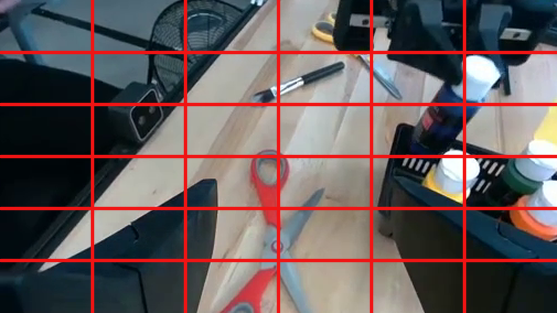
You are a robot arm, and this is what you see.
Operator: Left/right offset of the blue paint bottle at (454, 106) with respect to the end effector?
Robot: I need to move sideways to line up with the blue paint bottle at (454, 106), and the move is 125mm to the right.
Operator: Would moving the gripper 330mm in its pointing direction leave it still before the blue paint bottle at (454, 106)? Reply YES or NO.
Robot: NO
